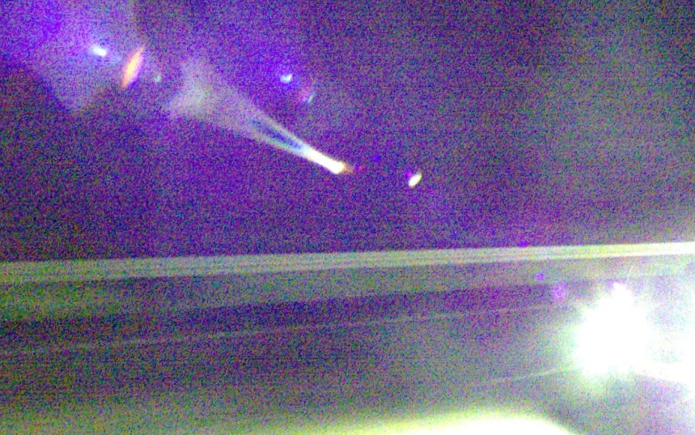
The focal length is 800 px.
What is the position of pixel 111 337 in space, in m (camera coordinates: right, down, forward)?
(-2.83, 1.40, 10.26)

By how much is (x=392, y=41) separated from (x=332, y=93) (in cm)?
196

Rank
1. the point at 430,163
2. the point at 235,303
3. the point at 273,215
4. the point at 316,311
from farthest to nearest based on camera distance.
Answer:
the point at 273,215, the point at 430,163, the point at 235,303, the point at 316,311

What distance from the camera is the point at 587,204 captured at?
76.7 feet

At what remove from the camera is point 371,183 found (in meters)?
18.0

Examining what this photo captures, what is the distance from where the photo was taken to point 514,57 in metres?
20.6

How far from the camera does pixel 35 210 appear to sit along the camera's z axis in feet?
54.3

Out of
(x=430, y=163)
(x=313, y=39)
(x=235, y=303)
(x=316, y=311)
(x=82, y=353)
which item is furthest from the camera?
(x=430, y=163)

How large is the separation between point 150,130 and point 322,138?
14.7 ft

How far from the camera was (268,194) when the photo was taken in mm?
18716

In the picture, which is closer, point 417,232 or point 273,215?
point 417,232

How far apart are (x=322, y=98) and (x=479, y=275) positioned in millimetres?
5355

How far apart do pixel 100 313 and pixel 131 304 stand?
0.58 meters

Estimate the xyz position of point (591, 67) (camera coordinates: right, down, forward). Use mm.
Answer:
(7028, -4179, 22523)

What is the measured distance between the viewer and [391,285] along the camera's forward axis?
52.8 ft

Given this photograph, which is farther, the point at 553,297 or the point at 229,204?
the point at 229,204

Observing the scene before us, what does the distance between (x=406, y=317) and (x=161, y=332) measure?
133 inches

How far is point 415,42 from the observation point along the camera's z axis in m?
17.8

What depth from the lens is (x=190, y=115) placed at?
19.0 metres

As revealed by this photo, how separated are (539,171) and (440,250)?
20.7 ft

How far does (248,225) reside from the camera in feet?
60.7

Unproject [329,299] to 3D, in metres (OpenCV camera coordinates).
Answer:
(-0.30, 1.40, 14.53)

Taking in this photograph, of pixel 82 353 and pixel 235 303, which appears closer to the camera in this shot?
pixel 82 353
